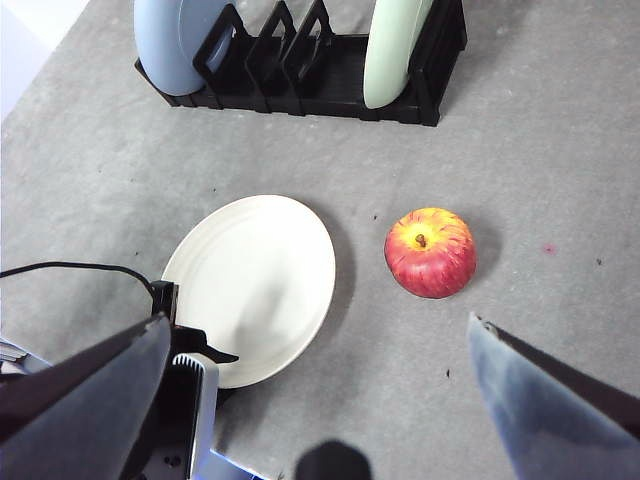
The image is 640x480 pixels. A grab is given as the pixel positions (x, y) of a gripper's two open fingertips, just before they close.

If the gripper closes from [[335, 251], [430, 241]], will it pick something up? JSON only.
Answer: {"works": false, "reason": "finger_hits_object"}

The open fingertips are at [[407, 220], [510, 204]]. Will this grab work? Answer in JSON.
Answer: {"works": false, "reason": "slips"}

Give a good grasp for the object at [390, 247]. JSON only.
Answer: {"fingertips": [[381, 276], [483, 235]]}

